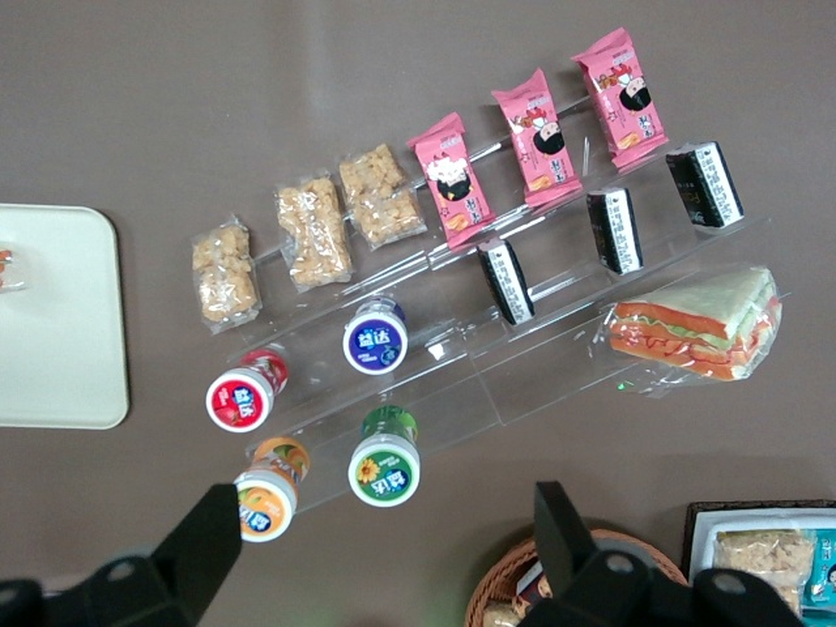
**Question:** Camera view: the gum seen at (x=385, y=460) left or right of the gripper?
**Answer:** Left

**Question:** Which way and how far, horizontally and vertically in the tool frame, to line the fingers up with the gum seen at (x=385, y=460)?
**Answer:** Left by 0.8 in, down by 3.4 in

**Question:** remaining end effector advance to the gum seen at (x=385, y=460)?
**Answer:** 8.6 in

